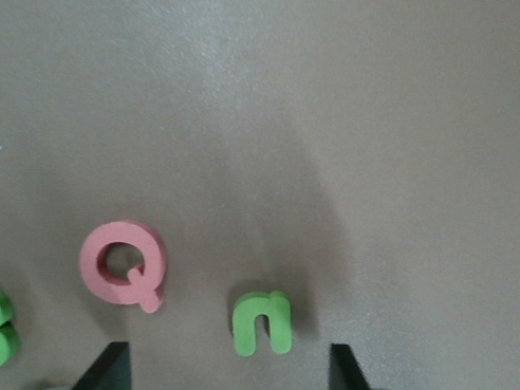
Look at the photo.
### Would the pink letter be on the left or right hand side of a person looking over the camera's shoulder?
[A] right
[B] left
[B]

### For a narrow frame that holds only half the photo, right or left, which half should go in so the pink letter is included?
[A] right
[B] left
[B]

